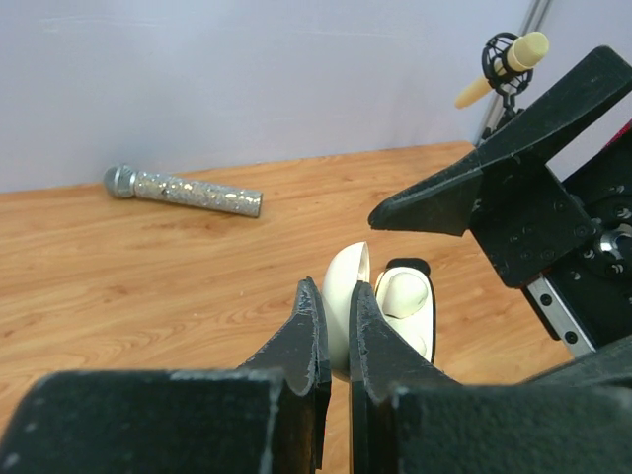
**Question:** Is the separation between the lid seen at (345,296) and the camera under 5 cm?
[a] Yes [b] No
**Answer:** [b] No

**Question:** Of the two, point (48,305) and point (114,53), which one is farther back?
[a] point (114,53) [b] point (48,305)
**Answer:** [a] point (114,53)

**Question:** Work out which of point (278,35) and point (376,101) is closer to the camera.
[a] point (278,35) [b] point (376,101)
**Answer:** [a] point (278,35)

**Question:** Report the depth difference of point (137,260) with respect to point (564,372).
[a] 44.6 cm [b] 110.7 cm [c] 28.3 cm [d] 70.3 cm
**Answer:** [a] 44.6 cm

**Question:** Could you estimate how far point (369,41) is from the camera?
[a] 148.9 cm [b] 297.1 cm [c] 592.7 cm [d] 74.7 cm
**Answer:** [d] 74.7 cm

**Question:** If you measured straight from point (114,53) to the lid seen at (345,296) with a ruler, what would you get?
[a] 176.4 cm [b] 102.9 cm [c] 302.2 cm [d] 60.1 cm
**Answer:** [d] 60.1 cm

